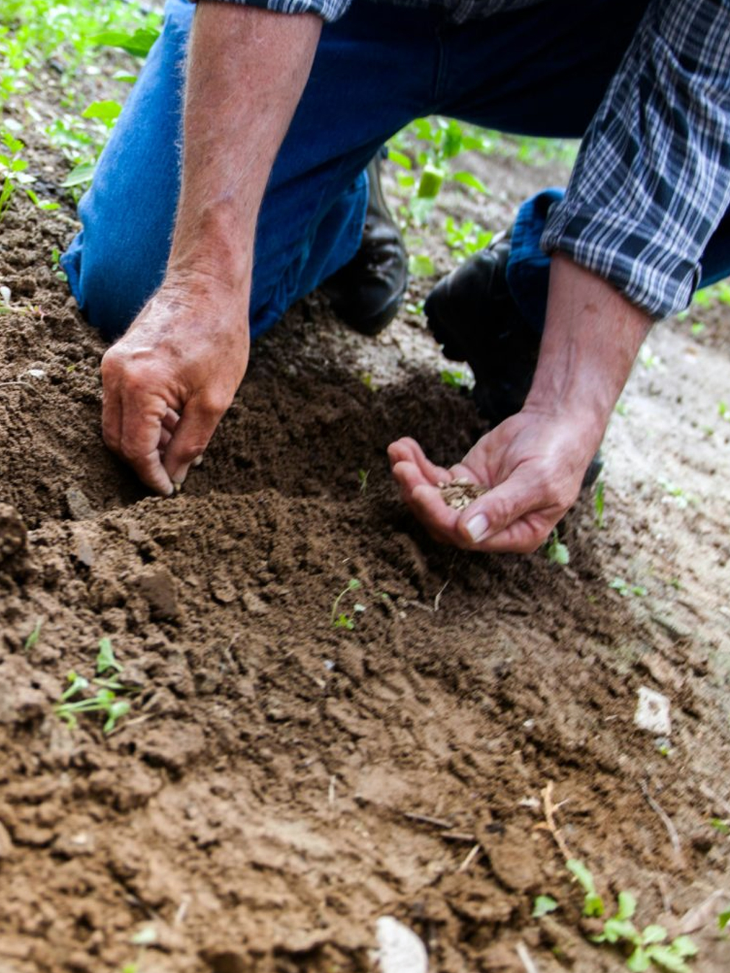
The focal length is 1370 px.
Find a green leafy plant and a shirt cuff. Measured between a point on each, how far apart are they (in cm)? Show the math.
Green leafy plant: at (433, 160), depth ≈ 159.8 cm
Shirt cuff: at (622, 255), depth ≈ 102.0 cm
Gap across the image ≈ 23.6 cm
Depth gap = 159.8 - 102.0 = 57.8 cm
Total distance = √(gap across the image² + depth gap²) = √(23.6² + 57.8²) = 62.4 cm
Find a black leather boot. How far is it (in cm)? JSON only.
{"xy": [490, 335], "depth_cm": 127.0}
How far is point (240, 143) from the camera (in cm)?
95.5
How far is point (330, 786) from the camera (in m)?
0.84
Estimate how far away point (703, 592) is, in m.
1.15
